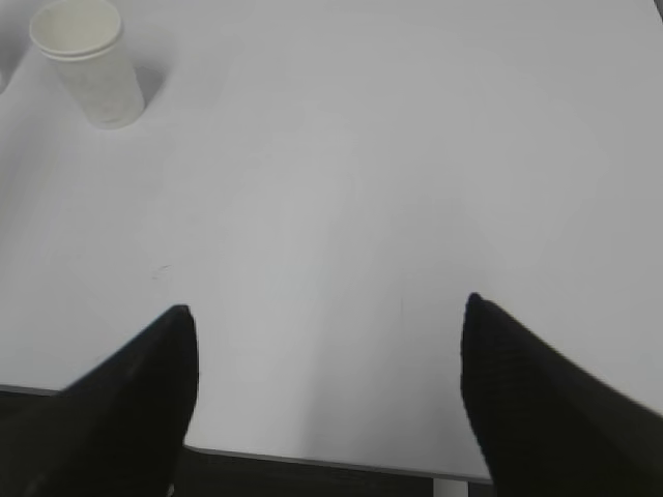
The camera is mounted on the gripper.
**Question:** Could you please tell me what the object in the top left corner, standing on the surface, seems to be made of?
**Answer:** Paper or plastic, it seems.

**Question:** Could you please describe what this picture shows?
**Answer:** A pale cup stands near the top left corner of a mostly bare white table, with two dark gripper fingers reaching in from the bottom of the view.

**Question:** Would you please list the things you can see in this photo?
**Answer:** A cup, a white table and two gripper fingers.

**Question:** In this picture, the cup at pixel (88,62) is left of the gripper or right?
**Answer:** Confirmed: left.

